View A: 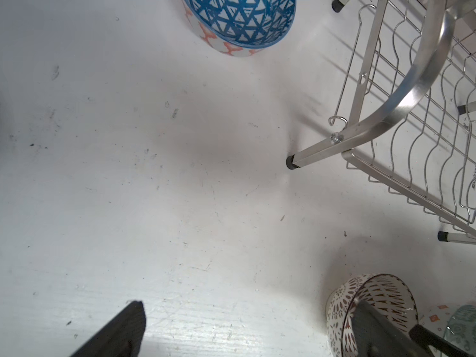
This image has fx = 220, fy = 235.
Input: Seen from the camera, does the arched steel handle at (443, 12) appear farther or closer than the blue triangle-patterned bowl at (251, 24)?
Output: closer
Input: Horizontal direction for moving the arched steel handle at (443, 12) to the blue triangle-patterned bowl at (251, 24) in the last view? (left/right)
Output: left
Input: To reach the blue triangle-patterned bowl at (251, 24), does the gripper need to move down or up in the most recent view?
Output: up
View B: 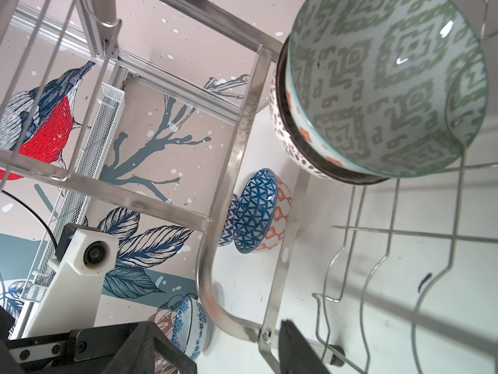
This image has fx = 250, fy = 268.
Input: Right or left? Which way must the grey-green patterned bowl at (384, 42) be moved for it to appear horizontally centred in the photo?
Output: left
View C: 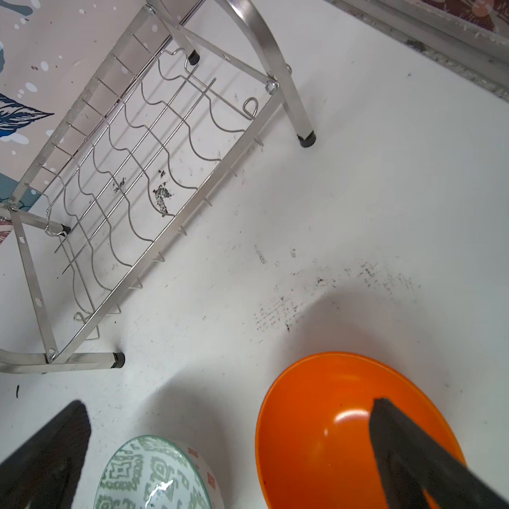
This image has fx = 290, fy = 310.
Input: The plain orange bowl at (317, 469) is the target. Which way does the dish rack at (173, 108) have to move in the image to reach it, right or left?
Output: right
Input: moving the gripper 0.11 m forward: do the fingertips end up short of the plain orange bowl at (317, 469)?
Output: No
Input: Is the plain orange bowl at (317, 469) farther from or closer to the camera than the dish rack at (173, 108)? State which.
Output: closer
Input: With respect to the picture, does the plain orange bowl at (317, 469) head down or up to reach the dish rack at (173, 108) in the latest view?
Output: up
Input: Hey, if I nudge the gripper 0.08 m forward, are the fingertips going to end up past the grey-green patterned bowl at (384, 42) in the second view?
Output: No
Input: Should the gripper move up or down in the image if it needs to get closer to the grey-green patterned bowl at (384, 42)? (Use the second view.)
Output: up
